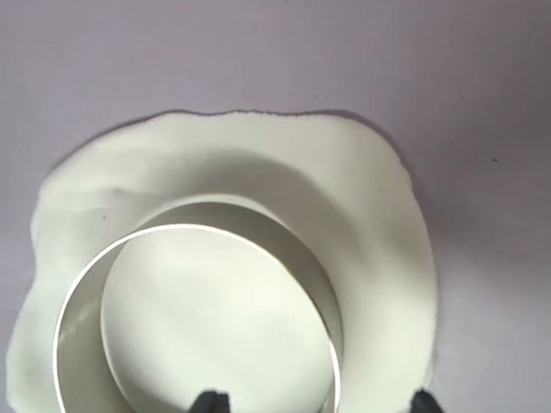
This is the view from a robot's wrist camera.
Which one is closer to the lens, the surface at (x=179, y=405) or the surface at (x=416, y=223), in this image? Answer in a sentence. In the comparison between the surface at (x=179, y=405) and the surface at (x=416, y=223), the closer to the camera is the surface at (x=416, y=223).
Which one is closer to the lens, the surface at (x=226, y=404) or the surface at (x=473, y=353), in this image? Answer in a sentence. In the comparison between the surface at (x=226, y=404) and the surface at (x=473, y=353), the closer to the camera is the surface at (x=226, y=404).
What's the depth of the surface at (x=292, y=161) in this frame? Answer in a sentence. The range from the camera to the surface at (x=292, y=161) is 152 mm.
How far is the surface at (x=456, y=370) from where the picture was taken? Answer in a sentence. The surface at (x=456, y=370) is at a depth of 158 mm.
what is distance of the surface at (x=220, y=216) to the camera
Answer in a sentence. Along the camera's viewing axis, the surface at (x=220, y=216) is 157 mm out.
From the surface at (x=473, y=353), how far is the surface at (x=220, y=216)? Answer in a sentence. Going straight from the surface at (x=473, y=353) to the surface at (x=220, y=216) covers 89 mm.
